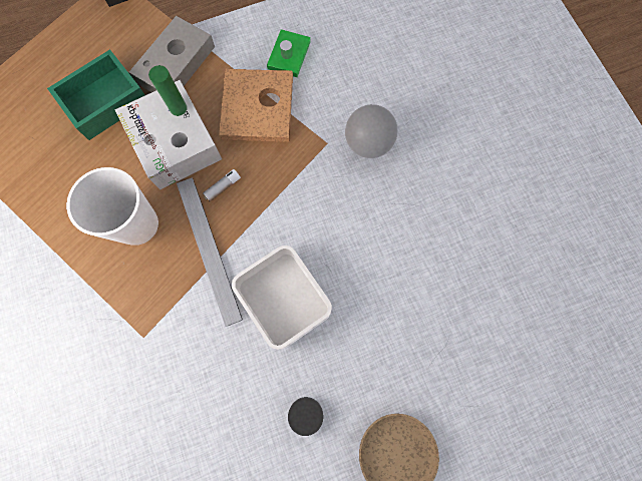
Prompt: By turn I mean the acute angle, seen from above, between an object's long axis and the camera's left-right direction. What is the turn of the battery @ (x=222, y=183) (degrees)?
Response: 41

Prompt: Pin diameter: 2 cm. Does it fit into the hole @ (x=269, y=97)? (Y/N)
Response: Y

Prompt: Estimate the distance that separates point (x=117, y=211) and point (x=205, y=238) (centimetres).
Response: 11

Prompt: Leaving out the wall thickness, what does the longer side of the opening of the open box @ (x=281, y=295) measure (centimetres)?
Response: 9

